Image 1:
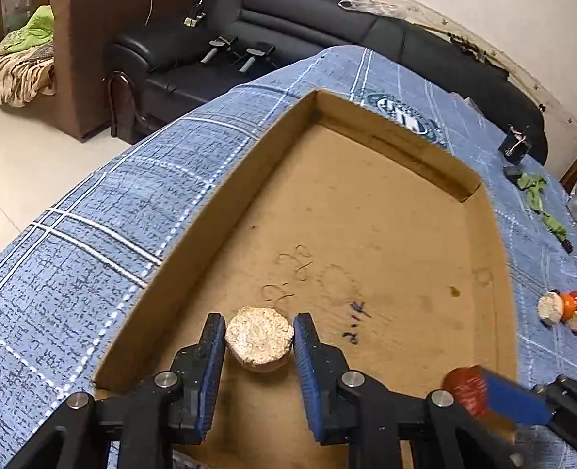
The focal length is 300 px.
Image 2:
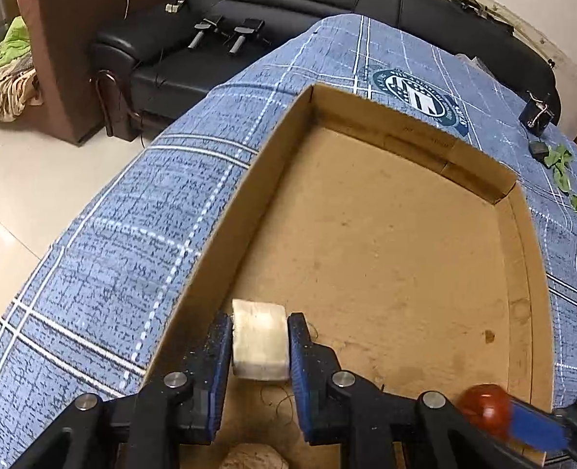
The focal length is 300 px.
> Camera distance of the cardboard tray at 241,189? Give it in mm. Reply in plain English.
From the lens, the cardboard tray at 241,189 is about 144 mm away.
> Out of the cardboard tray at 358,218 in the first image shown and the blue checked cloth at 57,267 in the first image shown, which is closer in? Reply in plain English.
In the comparison between the cardboard tray at 358,218 in the first image shown and the blue checked cloth at 57,267 in the first image shown, the closer to the camera is the blue checked cloth.
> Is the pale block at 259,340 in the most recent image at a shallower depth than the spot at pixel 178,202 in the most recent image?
Yes
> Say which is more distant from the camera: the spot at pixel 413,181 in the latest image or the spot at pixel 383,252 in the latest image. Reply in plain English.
Out of the spot at pixel 413,181 in the latest image and the spot at pixel 383,252 in the latest image, the one further from the camera is the spot at pixel 413,181 in the latest image.
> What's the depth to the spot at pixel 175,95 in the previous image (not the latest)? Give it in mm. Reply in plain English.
The range from the camera to the spot at pixel 175,95 in the previous image (not the latest) is 979 mm.
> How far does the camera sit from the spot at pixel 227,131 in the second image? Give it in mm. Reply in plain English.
The spot at pixel 227,131 in the second image lies at roughly 207 mm from the camera.
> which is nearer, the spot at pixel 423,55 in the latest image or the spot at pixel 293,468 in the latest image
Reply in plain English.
Of the spot at pixel 293,468 in the latest image and the spot at pixel 423,55 in the latest image, the one nearer the lens is the spot at pixel 293,468 in the latest image.
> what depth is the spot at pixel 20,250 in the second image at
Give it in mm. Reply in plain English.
Looking through the camera, the spot at pixel 20,250 in the second image is about 862 mm away.
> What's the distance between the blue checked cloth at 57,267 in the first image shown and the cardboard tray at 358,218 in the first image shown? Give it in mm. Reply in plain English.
The distance of the blue checked cloth at 57,267 in the first image shown from the cardboard tray at 358,218 in the first image shown is about 201 mm.
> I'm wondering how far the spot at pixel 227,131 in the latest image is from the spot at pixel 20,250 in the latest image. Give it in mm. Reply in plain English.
The estimated distance from the spot at pixel 227,131 in the latest image to the spot at pixel 20,250 in the latest image is 1252 mm.
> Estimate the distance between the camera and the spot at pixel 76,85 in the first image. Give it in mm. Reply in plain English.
From the lens, the spot at pixel 76,85 in the first image is about 974 mm away.
